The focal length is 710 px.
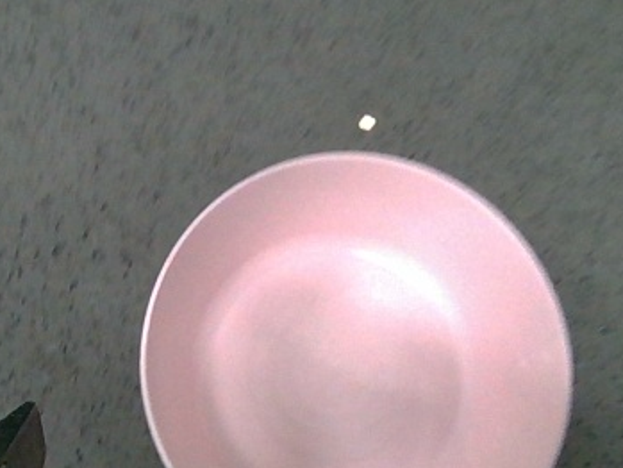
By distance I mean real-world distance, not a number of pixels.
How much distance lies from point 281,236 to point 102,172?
7.2cm

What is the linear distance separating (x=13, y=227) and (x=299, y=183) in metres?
0.103

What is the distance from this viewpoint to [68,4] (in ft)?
0.900

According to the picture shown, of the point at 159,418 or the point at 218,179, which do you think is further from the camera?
the point at 218,179

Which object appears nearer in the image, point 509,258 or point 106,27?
point 509,258

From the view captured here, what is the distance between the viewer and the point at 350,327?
0.801 feet

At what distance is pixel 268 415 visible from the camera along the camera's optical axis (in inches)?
9.14

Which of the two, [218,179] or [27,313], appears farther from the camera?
[218,179]

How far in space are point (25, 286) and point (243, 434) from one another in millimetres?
89

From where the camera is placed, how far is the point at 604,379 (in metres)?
0.251

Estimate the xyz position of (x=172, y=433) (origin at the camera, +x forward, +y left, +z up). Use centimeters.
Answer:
(19.7, 4.0, -5.6)

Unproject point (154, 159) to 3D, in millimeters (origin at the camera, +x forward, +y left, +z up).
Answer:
(257, 57, 27)

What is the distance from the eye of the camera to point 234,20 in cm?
28.2

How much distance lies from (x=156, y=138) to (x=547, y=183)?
0.147 m

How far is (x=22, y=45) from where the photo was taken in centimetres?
26.6

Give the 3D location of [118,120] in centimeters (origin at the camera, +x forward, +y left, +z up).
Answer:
(26.1, 7.1, 4.2)

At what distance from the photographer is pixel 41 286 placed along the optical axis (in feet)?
0.776

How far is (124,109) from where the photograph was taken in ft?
0.861

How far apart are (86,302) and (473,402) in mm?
133

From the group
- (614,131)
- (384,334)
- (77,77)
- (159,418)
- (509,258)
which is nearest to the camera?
(159,418)

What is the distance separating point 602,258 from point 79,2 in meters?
0.221

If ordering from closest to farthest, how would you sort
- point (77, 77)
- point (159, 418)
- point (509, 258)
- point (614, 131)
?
point (159, 418) → point (509, 258) → point (77, 77) → point (614, 131)

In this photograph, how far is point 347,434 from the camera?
234 mm
